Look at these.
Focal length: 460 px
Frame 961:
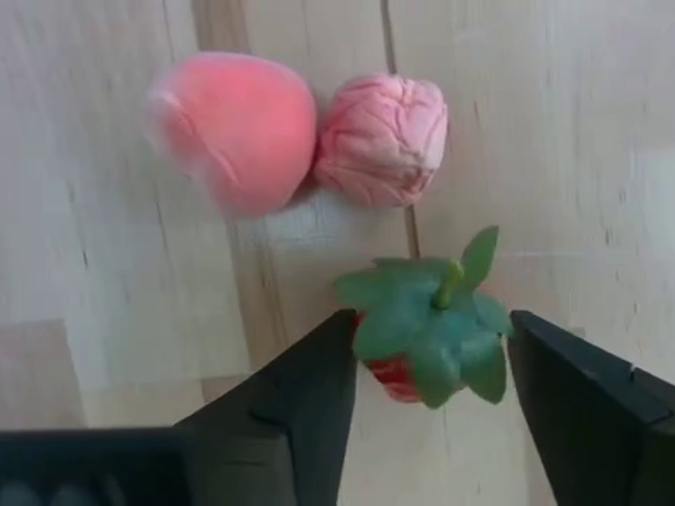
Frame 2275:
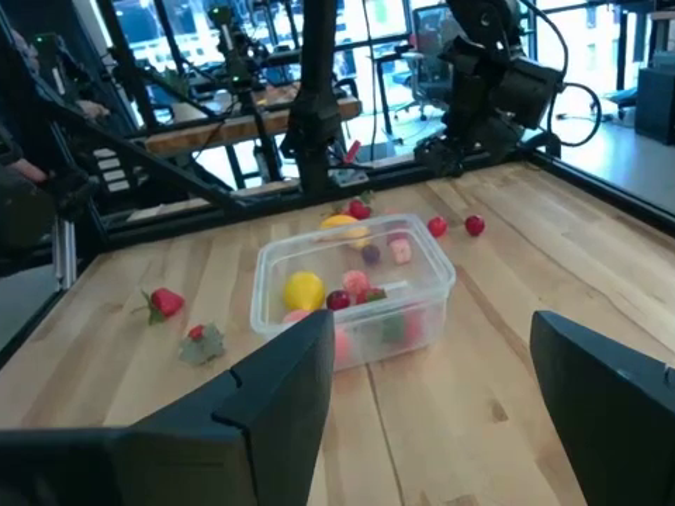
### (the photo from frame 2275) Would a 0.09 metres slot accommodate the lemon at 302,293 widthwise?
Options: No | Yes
Yes

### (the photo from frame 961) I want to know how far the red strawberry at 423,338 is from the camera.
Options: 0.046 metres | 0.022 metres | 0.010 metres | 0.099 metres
0.099 metres

